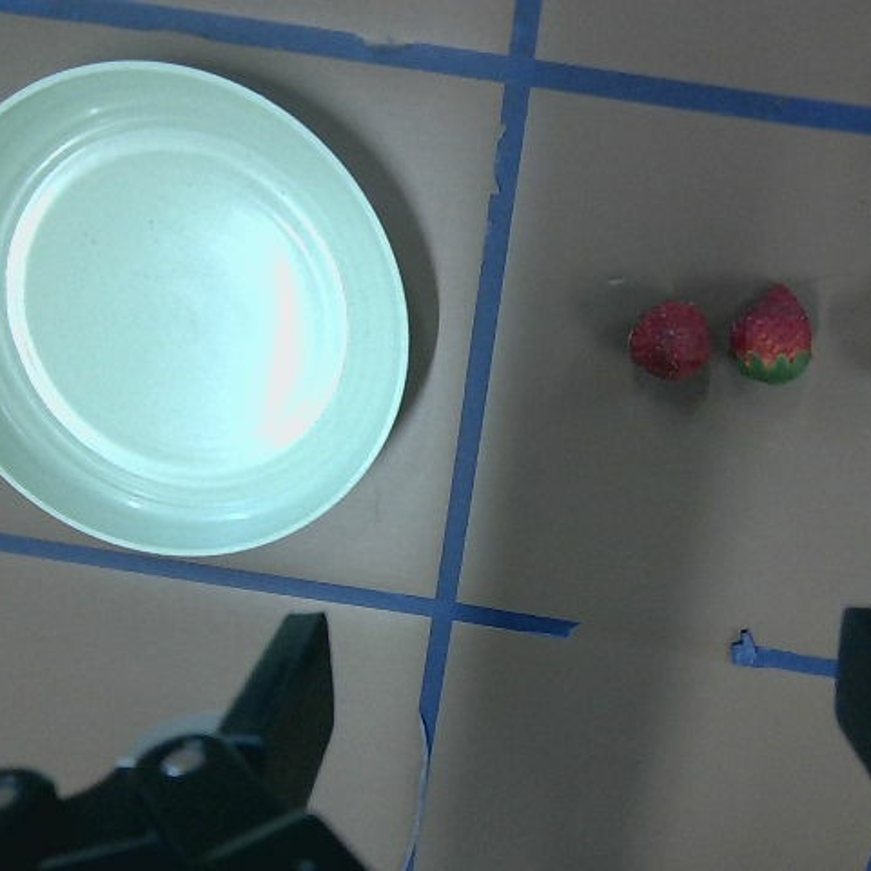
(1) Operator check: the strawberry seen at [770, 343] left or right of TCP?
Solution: Right.
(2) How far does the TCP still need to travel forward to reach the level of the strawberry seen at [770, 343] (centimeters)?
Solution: 17.6 cm.
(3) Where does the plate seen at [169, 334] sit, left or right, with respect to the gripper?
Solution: Left.
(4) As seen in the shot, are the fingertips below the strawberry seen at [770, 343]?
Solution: Yes.
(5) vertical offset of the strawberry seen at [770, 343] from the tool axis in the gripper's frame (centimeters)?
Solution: 3.7 cm up.
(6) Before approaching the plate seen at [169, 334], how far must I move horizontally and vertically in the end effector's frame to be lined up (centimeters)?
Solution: 16.2 cm left, 3.8 cm up.
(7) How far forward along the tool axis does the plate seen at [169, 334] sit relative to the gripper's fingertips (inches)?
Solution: 8.0 in.
